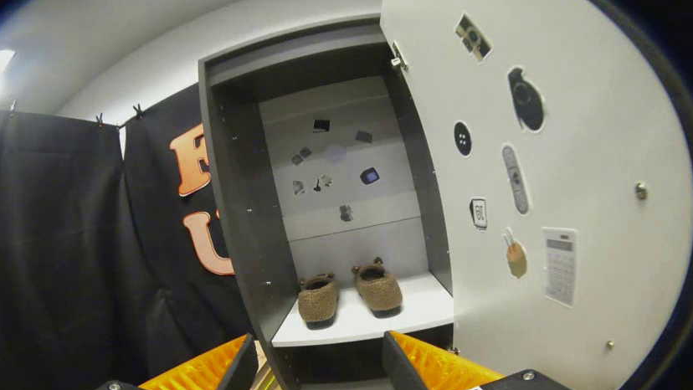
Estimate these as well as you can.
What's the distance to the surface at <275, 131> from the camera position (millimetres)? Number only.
696
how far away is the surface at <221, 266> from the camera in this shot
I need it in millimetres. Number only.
906
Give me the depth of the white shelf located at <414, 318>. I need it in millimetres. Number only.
430
